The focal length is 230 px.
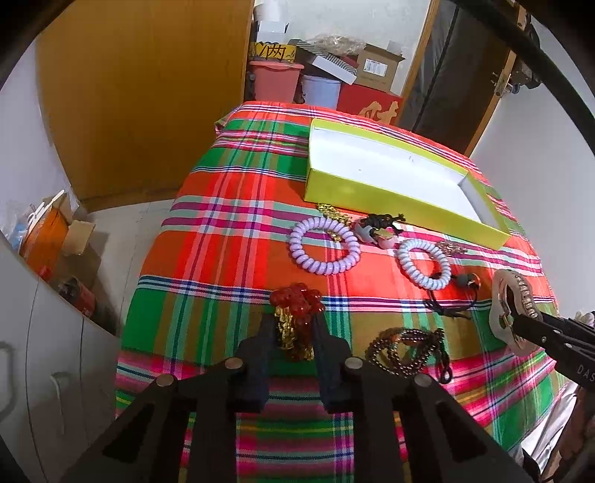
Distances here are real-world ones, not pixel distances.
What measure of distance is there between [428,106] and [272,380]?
211.5cm

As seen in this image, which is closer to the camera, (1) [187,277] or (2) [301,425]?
(2) [301,425]

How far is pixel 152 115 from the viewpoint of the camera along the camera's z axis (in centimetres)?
53.3

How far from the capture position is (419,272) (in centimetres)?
16.6

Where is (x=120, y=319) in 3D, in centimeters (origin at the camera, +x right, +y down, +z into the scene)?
(-54.7, 18.8, 54.5)

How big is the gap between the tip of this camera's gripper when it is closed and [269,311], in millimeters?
18

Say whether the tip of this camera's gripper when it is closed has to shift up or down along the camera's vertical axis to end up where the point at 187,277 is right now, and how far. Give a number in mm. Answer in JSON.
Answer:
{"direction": "up", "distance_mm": 23}

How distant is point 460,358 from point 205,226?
23.1cm

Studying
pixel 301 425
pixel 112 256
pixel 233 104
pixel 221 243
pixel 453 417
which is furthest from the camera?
pixel 112 256

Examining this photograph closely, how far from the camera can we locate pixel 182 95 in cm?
51.5

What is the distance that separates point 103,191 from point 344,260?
1.053 m

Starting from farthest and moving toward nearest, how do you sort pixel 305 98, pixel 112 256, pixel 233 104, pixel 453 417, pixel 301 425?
pixel 305 98 > pixel 112 256 > pixel 233 104 > pixel 301 425 > pixel 453 417

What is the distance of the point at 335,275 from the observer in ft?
0.538

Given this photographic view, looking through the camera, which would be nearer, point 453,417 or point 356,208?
point 453,417

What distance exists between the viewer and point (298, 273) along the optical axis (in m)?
0.159

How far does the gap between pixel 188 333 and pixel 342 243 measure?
132 mm

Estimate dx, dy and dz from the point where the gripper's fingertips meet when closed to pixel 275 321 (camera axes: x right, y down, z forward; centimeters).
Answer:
(-1.0, -0.4, -1.9)

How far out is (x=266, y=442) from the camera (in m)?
0.093

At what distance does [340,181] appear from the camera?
180 mm

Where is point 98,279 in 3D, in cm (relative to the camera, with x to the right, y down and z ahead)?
(-71.2, 7.2, 59.9)

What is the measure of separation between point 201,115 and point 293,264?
714 millimetres

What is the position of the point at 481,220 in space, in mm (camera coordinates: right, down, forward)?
(281, -59, 258)

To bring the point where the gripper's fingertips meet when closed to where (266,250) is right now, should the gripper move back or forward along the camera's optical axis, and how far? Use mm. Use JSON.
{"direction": "forward", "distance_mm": 35}

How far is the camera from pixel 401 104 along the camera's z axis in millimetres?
977

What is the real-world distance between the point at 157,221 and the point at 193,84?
53.7 centimetres

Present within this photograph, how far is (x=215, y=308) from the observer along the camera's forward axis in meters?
0.135

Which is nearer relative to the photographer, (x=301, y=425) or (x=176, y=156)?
(x=301, y=425)
